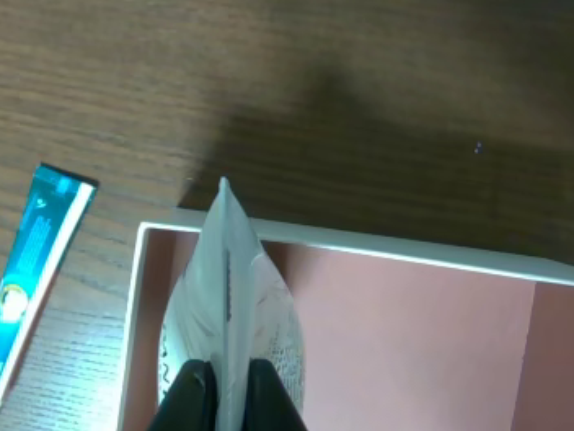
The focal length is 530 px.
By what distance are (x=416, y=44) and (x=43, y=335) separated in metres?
0.248

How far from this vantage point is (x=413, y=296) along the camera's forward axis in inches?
11.17

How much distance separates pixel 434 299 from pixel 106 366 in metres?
0.177

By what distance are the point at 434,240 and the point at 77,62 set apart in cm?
20.7

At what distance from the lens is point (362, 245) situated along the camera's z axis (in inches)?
8.63

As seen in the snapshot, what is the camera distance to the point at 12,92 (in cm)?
26.3

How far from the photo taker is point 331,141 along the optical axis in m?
0.277

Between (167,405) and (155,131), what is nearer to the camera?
(167,405)

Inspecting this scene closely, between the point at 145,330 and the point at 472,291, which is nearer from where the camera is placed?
the point at 145,330

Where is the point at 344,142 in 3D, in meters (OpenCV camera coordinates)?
(0.029, -0.037, 0.278)

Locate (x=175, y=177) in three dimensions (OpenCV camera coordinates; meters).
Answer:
(-0.059, -0.020, 0.272)

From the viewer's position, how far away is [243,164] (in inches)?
10.81

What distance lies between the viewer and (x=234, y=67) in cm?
27.1

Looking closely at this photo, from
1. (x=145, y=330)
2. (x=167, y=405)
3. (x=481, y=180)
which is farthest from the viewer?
(x=481, y=180)

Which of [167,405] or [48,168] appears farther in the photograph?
[48,168]

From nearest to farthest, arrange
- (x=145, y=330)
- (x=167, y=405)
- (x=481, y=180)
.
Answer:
(x=167, y=405)
(x=145, y=330)
(x=481, y=180)

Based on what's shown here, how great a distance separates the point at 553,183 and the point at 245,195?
0.157 m

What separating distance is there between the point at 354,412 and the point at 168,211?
0.145m

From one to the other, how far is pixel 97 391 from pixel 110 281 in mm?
61

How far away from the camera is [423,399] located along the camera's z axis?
0.944ft

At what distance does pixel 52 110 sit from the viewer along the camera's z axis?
10.45 inches

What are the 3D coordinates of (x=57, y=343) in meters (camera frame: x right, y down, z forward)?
(-0.124, 0.069, 0.274)

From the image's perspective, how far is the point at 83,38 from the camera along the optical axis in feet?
0.866
